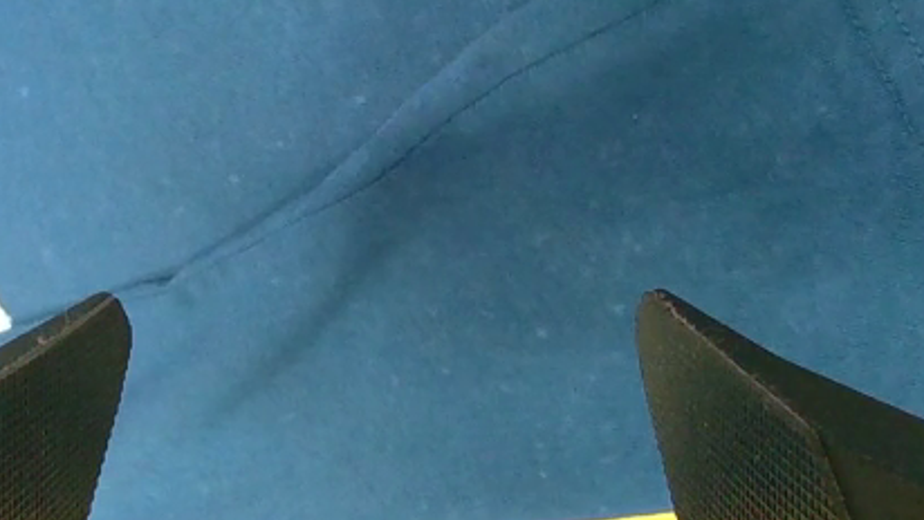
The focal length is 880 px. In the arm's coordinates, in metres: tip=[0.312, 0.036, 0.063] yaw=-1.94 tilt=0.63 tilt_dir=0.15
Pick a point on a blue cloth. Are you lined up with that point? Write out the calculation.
Blue cloth: pixel (389, 12)
Spot straight below the gripper: (462, 213)
Offset right in the image ≈ -0.016 m
Offset up in the image ≈ 0.043 m
Image right, in the arm's axes = (cos(yaw), sin(yaw)) = (cos(-1.94), sin(-1.94)) = (-0.361, -0.933)
Image up, in the arm's axes = (-sin(yaw), cos(yaw)) = (0.933, -0.361)
Move = offset right × image right + offset up × image up = -0.016 × (-0.361, -0.933) + 0.043 × (0.933, -0.361) = (0.046, -0.001) m
Target = tip + move = (0.312, 0.036) + (0.046, -0.001) = (0.358, 0.035) m
Length of the move = √(0.046² + (-0.001)²) = 0.046 m
Lined up (within 0.02 m)? 0.046 ≥ 0.02, so no
